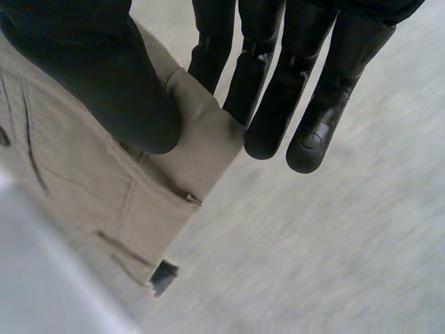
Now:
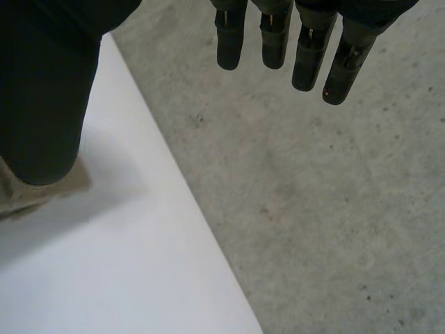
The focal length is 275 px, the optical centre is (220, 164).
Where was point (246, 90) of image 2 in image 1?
[182, 245]
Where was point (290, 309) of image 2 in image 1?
out of view
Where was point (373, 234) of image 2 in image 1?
out of view
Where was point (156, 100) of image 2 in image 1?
[111, 276]
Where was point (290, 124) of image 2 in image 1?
[227, 263]
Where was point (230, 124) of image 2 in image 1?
[178, 278]
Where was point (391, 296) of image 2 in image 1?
out of view
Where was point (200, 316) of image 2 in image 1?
out of view
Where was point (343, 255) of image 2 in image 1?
out of view
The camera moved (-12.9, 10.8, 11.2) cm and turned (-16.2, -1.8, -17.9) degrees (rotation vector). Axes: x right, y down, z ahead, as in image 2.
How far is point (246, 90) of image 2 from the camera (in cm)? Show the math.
Same point in image 1: (182, 245)
Lens distortion: small
Corrected for the turn = (182, 245) rotated by (16.2, 1.8, 17.9) degrees = (182, 153)
Parallax in x = 182 − 246 = -64 px
Pixels from centre = 182 − 220 = -38 px
Depth = (focal length × move right − pixels from centre × move ahead) ÷ parallax = (275 × (-12.9) − (-38) × 11.2) ÷ (-64) = (-3547.5 − (-425.6)) ÷ (-64) = -3121.9 ÷ (-64) = 48.8 cm
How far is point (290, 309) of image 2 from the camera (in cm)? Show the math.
Same point in image 1: out of view, so can't triangulate
Estimated depth ≈ 52.3 cm
